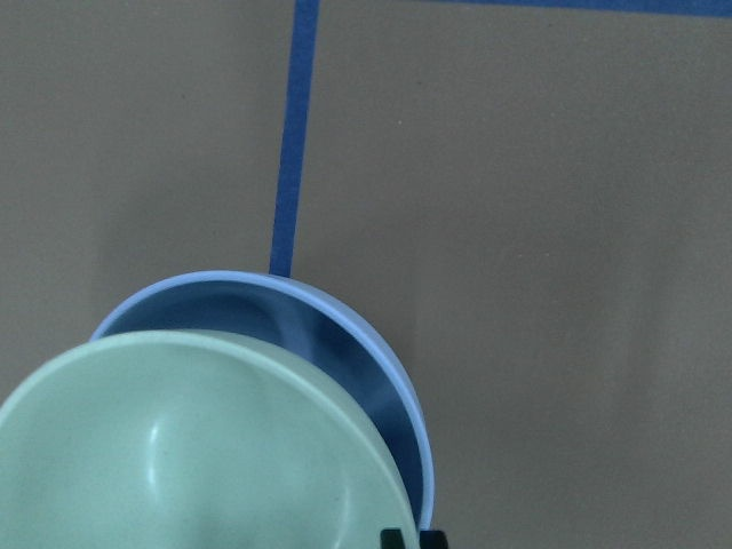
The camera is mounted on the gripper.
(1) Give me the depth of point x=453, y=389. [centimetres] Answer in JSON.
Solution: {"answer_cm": 21.7}
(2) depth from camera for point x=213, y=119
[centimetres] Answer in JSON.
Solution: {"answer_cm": 22.4}
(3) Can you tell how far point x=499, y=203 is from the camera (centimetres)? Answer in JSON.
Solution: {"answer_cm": 20.2}
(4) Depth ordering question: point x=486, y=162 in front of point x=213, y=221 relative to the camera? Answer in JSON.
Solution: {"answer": true}
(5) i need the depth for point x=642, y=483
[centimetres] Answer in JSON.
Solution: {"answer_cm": 20.5}
